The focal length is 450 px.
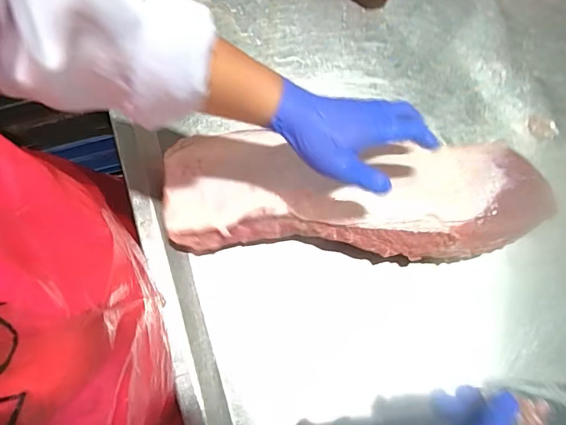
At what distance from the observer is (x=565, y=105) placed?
0.610 meters

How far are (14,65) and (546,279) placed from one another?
0.593 m

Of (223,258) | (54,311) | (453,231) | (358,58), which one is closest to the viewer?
(54,311)

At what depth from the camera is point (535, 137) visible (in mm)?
598

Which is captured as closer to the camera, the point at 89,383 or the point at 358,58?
the point at 89,383

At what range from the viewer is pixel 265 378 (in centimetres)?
53.6

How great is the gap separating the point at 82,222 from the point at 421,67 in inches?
19.26

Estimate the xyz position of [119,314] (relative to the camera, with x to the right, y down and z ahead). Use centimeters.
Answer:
(-12.2, 7.6, 33.5)

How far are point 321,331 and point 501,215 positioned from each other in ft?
0.816

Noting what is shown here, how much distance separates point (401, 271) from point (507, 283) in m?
0.129

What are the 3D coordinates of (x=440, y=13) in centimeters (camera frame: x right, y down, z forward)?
(22.6, -28.7, 64.7)

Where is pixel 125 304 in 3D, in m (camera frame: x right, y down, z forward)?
(-0.124, 0.073, 0.352)

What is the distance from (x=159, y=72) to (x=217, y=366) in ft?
1.155

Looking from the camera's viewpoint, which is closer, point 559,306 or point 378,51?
point 559,306

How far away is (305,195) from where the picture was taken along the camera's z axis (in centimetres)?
51.0

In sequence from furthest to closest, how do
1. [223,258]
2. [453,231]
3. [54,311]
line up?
[223,258]
[453,231]
[54,311]

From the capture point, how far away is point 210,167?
1.716 ft

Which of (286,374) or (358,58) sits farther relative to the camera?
(358,58)

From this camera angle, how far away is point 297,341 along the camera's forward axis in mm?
552

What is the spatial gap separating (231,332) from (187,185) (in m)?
0.189

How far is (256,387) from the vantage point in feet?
1.746

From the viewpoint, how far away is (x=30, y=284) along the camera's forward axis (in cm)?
26.2

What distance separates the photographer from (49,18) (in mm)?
300
